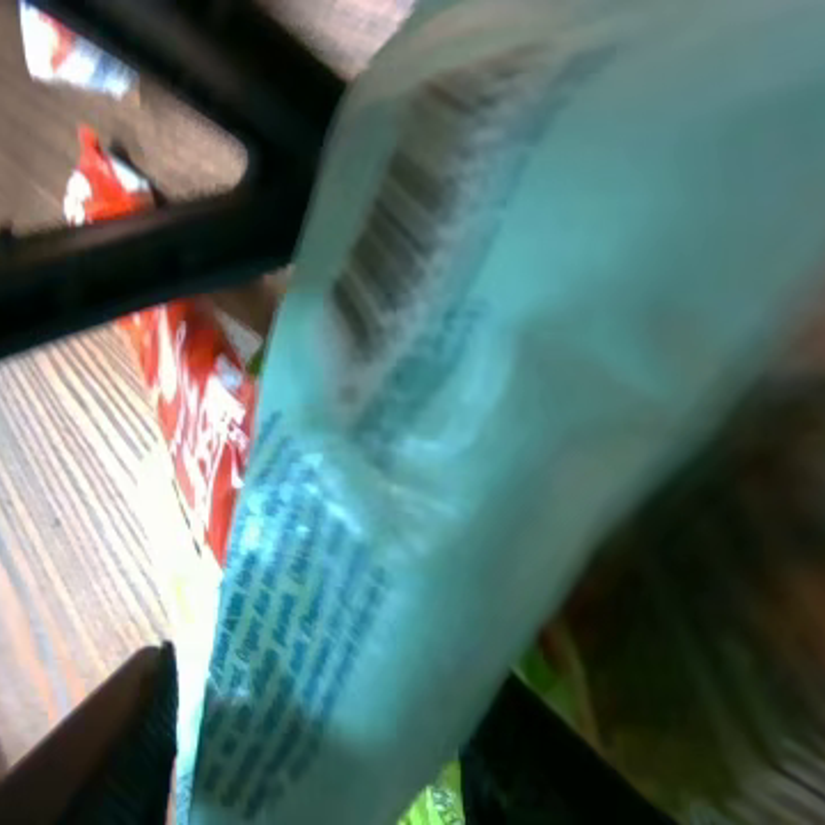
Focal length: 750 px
Prompt: For the fingers to point straight at the pale green packet at column 610, row 168, how much horizontal and vertical travel is needed?
Options: 26 mm to the right, 64 mm up | 26 mm to the left, 64 mm down | 26 mm to the right, 64 mm down | 26 mm to the left, 64 mm up
Response: 26 mm to the right, 64 mm up

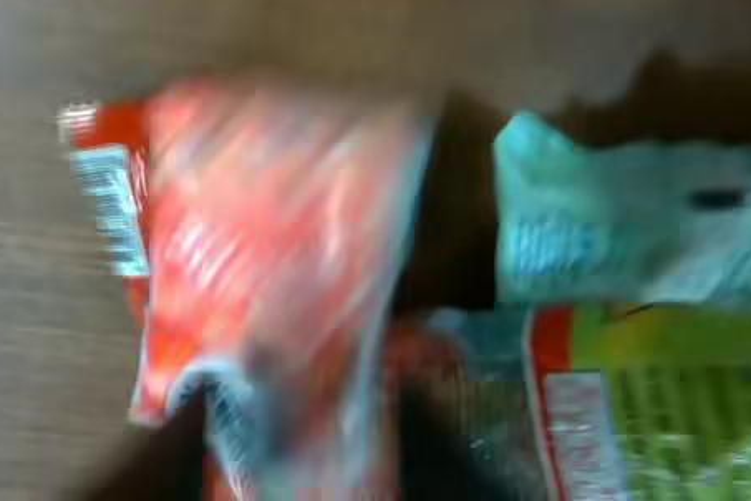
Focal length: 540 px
Prompt: For the fingers to point straight at the pale green packet at column 697, row 221, how much horizontal and vertical travel is needed?
Options: 82 mm to the left, 21 mm down | 82 mm to the left, 21 mm up | 82 mm to the right, 21 mm up | 82 mm to the right, 21 mm down
Response: 82 mm to the right, 21 mm up

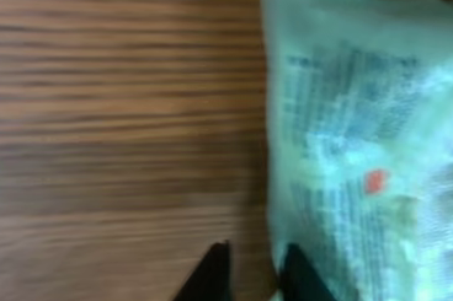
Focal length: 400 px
Prompt: For the fingers to point straight at the pale green packet at column 430, row 90, how much horizontal and vertical travel is needed?
Options: 33 mm to the right, 44 mm down | 33 mm to the left, 44 mm down | 33 mm to the right, 44 mm up | 33 mm to the left, 44 mm up
Response: 33 mm to the right, 44 mm up

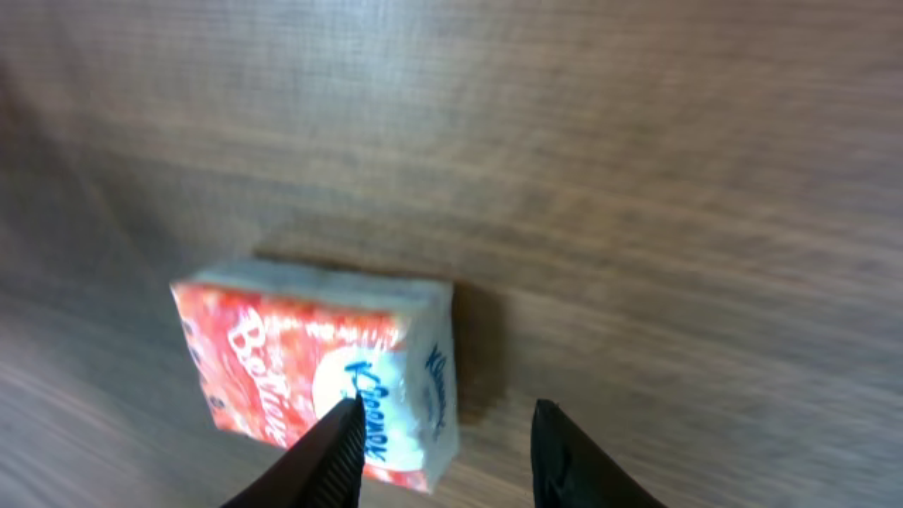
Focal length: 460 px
Prompt: For the fingers to point straight at the small red plastic packet at column 308, row 336, how much horizontal and vertical travel is needed?
Options: 32 mm to the left, 10 mm up | 32 mm to the right, 10 mm up
Response: 32 mm to the left, 10 mm up

